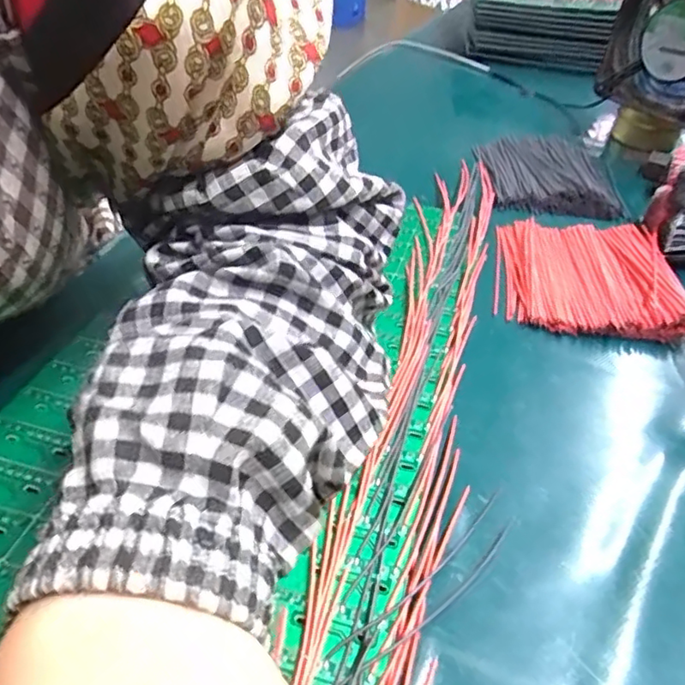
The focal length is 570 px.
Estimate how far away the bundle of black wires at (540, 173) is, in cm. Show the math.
Opposite edges: (474, 152), (624, 214)
Real size: about 13.8 cm
Size in the image = sqrt((624 - 474)^2 + (214 - 152)^2) = 162 px
Distance from the camera = focal length * real size / size in the image = 570 * 13.8 / 162 = 48.6 cm
